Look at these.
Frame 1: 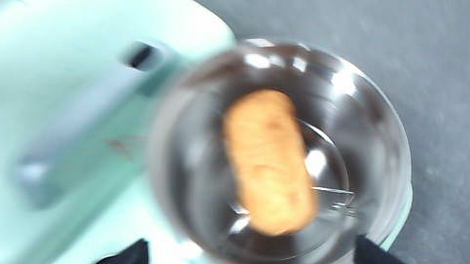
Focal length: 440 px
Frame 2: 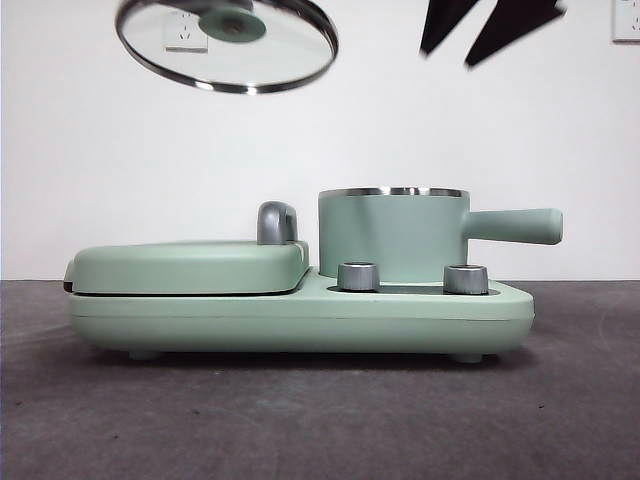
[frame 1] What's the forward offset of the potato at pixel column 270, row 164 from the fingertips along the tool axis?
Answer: About 0.127 m
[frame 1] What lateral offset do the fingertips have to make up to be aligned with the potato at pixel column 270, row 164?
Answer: Right 0.011 m
